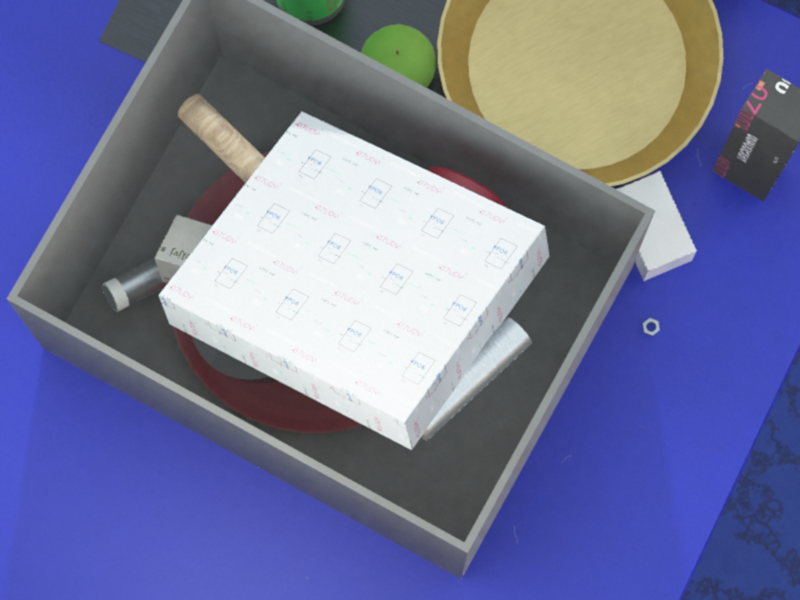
Prompt: Depth to the box located at <664, 229>, please.
Response: 232 cm or so.

Prompt: What is the Euclidean distance between the box located at <664, 229> and the battery located at <133, 285>?
Response: 44 cm or so.

Prompt: Depth of the battery located at <133, 285> from the viewer?
Response: The depth is 230 cm.

Prompt: Along the viewing direction, how far away is the point at <167, 266>?
Response: It's 228 cm away.

Prompt: From this vantage point, how far off is the point at <233, 106>?
Response: The depth is 238 cm.

Prompt: Not the pixel distance, the real one: how far is the point at <605, 12> from the point at <678, 493>?
Response: approx 42 cm

Prompt: Any idea how far the point at <133, 60> is from the point at <310, 163>?
Response: I get 28 cm.

